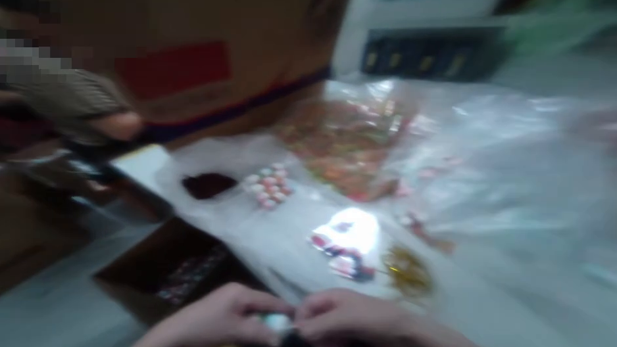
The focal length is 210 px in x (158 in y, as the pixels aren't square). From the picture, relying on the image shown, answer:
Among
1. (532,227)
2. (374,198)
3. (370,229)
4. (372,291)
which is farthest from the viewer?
(374,198)

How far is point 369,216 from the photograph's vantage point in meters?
0.450

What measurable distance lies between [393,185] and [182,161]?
0.517 meters

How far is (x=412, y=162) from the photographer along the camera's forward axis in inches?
19.57

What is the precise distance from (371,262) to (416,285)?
0.076 meters

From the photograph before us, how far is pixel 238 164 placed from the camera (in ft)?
1.743

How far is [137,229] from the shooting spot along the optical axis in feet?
3.811

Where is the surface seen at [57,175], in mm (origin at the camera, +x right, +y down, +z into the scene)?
(-1520, 14, 1151)

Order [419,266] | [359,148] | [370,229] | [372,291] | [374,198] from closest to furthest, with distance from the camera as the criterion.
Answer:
1. [372,291]
2. [419,266]
3. [370,229]
4. [374,198]
5. [359,148]

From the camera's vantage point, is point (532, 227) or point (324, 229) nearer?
point (532, 227)

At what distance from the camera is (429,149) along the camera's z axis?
1.666 feet

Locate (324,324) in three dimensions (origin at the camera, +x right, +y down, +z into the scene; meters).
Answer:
(0.017, 0.209, 0.206)

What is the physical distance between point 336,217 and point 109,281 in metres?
0.622

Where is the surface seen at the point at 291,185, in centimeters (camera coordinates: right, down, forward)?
(-4.3, 4.1, 52.4)

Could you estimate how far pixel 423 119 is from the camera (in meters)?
0.573

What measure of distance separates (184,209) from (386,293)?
44.1cm

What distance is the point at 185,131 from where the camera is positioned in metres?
0.560

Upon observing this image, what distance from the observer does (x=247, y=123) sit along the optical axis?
24.15 inches

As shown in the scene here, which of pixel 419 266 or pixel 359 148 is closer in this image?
pixel 419 266

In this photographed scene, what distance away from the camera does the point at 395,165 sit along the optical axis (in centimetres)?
50.3

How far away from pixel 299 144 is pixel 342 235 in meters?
0.387

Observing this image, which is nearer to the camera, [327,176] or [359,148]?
[327,176]

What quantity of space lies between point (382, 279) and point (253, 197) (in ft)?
1.061
